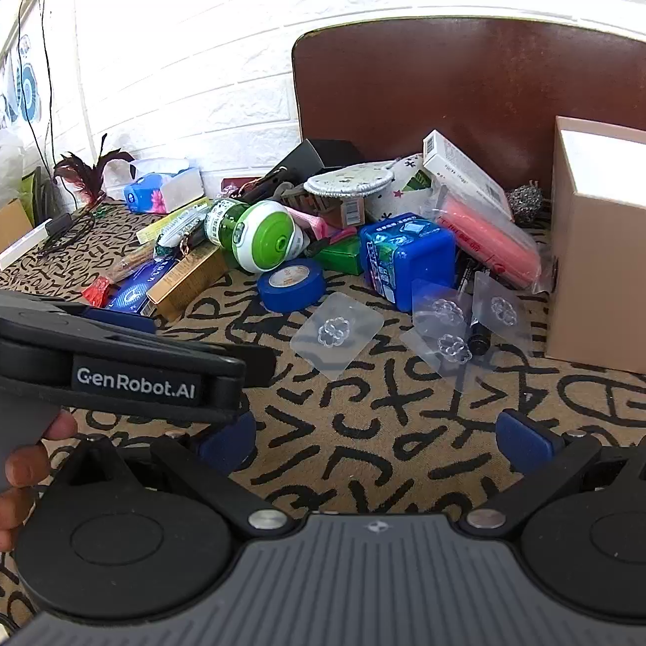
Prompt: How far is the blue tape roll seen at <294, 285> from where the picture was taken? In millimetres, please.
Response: Roughly 294 mm from the viewpoint.

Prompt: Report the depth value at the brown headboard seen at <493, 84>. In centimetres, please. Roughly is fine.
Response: Somewhere near 36 cm.

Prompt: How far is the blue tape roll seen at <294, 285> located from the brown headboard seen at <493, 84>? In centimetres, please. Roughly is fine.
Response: Close to 33 cm.

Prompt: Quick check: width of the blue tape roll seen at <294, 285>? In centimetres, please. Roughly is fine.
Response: About 6 cm, judging by the image.

